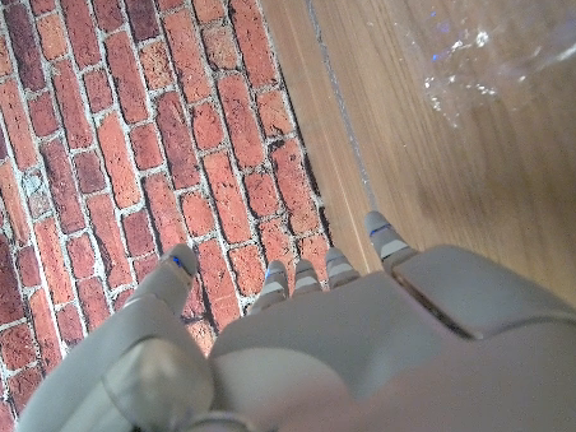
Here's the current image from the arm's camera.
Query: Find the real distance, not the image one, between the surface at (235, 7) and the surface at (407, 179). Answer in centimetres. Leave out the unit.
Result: 56.0
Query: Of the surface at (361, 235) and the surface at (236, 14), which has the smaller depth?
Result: surface at (361, 235)
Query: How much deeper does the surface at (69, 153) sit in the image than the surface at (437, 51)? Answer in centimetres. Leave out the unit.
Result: 42.1
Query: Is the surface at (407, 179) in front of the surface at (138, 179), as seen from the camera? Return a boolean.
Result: true
